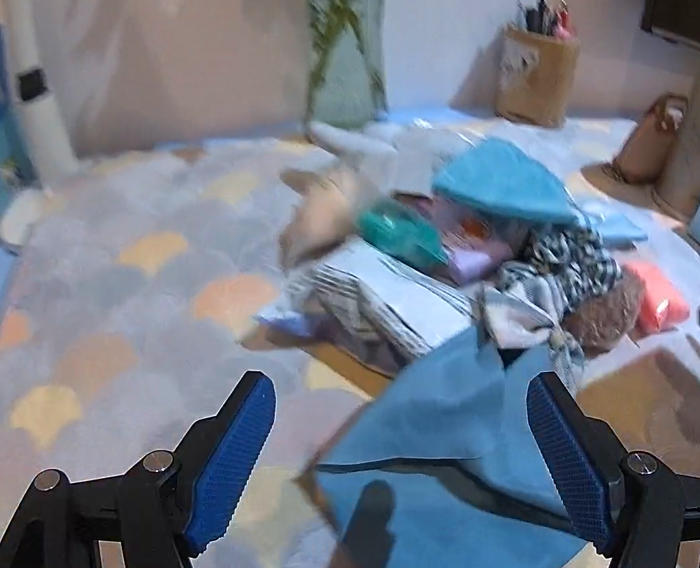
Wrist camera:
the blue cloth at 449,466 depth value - 16.9 cm
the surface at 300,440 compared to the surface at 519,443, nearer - the surface at 519,443
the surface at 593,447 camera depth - 7.2 cm
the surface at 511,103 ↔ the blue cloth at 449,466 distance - 43.3 cm
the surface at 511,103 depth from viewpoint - 44.3 cm
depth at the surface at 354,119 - 41.4 cm
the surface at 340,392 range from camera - 20.7 cm
